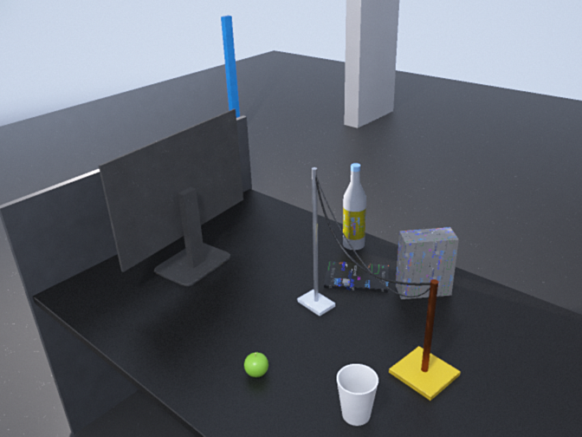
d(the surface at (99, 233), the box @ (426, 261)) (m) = 1.07
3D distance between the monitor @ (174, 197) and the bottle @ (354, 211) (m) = 0.59
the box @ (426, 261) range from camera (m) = 1.60
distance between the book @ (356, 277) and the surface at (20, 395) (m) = 1.47
